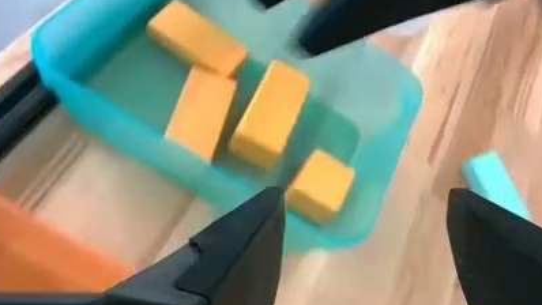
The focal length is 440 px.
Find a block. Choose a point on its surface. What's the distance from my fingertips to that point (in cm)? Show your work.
Where the fingertips would meet: pixel (375, 210), depth ~ 11.0 cm
Block: pixel (189, 36), depth ~ 28.7 cm
Forward = object depth - fingertip depth = 28.7 - 11.0 = 17.7 cm
Right of the fingertips ~ -10.4 cm
Down from the fingertips ~ -8.3 cm
Distance = sqrt(forward**2 + right**2 + down**2) = sqrt(17.7**2 + (-10.4)**2 + (-8.3)**2) = 22.1 cm
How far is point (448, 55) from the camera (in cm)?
40.2
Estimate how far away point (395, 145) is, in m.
0.263
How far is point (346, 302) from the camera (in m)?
0.269
